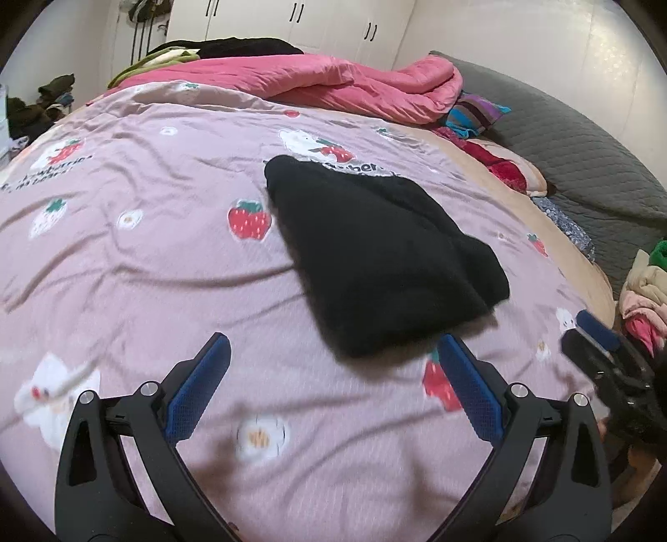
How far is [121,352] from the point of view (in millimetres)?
128

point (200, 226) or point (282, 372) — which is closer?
point (282, 372)

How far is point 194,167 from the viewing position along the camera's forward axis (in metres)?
0.312

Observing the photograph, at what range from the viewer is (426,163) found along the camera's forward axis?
1.933 feet

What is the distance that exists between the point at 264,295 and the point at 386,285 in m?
0.101

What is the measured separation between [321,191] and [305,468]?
23.0cm

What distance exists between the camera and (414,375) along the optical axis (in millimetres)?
175

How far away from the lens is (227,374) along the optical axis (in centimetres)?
14.7

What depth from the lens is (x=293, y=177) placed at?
26.7 centimetres

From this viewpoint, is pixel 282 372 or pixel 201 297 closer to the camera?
pixel 282 372

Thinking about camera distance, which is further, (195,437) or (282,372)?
(282,372)

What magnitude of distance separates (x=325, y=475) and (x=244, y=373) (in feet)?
0.277

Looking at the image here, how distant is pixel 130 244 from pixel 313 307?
19.4 centimetres

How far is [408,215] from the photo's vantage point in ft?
0.820

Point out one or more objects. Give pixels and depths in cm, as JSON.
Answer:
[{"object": "black garment", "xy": [384, 259], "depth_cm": 18.0}]

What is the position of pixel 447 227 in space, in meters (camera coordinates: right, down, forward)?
(0.128, -0.043, 0.266)

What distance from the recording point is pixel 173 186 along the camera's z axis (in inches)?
10.70

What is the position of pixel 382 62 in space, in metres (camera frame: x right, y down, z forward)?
(0.548, -2.248, 2.148)
